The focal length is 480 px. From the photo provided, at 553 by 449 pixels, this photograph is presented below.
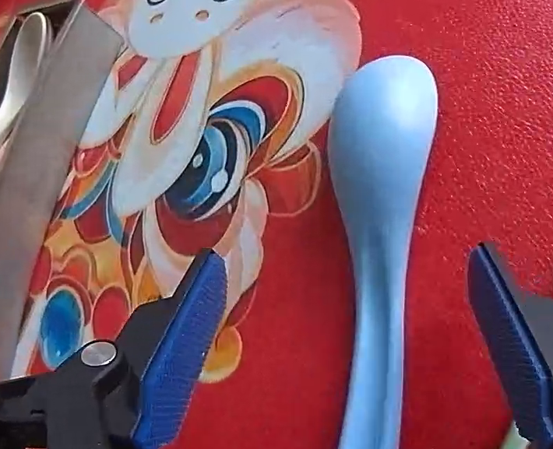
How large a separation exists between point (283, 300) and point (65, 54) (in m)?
0.163

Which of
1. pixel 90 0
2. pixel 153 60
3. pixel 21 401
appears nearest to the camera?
pixel 21 401

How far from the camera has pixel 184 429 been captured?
0.163m

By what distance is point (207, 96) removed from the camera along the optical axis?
20.1 cm

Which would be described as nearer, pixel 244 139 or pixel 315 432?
pixel 315 432

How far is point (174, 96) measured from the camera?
212 millimetres

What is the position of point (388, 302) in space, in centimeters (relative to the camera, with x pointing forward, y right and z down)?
(13.4, 3.1, 2.3)

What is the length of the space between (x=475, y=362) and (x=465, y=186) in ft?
0.174

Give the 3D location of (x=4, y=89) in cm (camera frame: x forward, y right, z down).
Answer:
(26.7, -17.9, -7.8)

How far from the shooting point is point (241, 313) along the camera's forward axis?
16.4 centimetres

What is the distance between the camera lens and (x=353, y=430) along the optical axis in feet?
0.416

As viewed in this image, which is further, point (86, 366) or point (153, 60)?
point (153, 60)

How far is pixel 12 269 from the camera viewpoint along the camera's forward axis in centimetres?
21.6

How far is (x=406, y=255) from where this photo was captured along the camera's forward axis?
13.7cm

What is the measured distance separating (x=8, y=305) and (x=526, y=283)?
228mm

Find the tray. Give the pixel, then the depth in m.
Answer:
(39, 155), 0.218 m

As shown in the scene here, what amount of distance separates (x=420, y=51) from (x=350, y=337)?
0.330ft

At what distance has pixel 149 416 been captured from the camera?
75 millimetres

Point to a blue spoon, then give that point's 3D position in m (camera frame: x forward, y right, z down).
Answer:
[378, 186], at (0.135, 0.029, -0.011)
